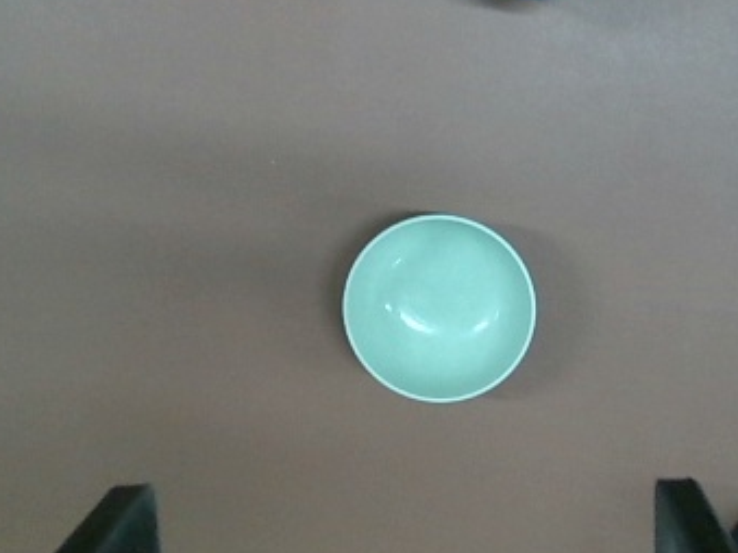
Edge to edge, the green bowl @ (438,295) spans 138 millimeters.
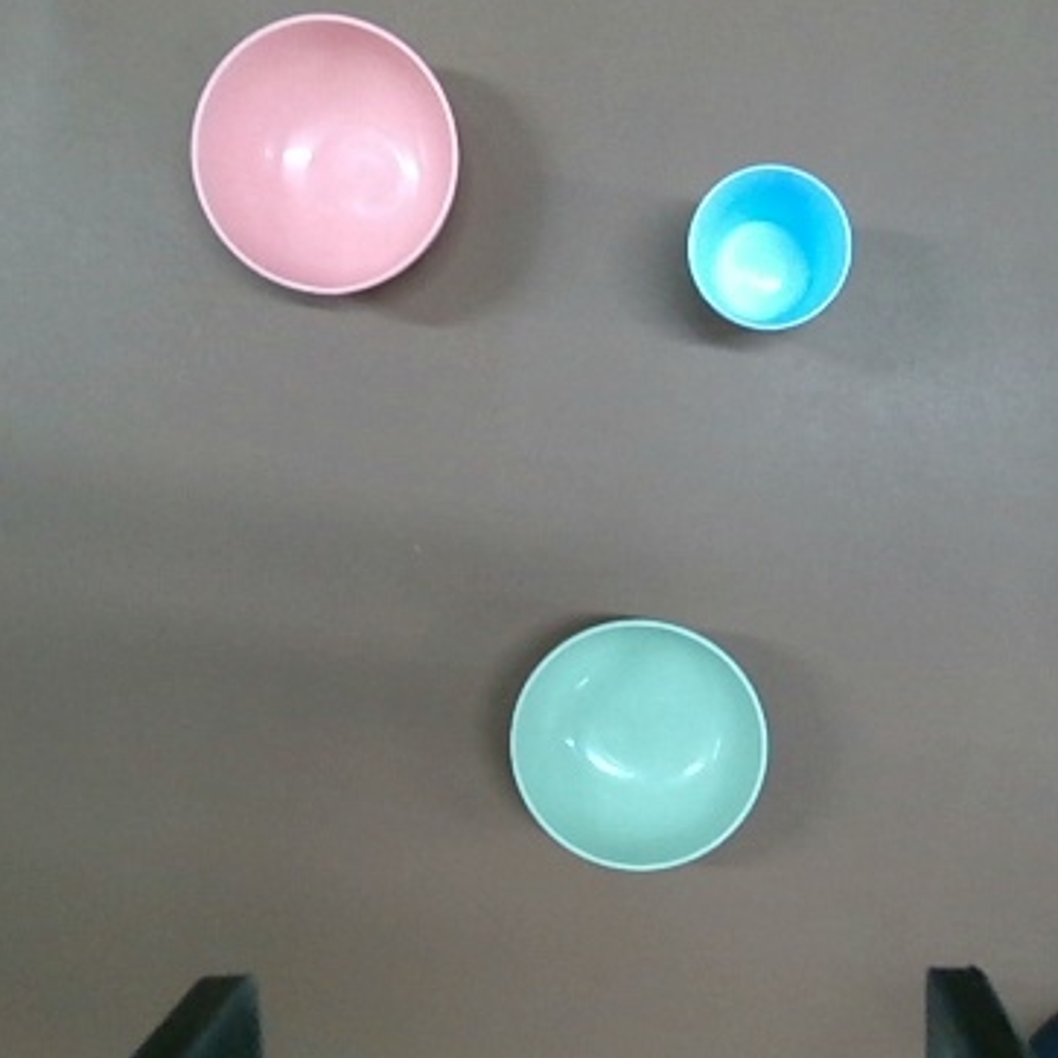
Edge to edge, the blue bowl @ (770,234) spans 79 millimeters.
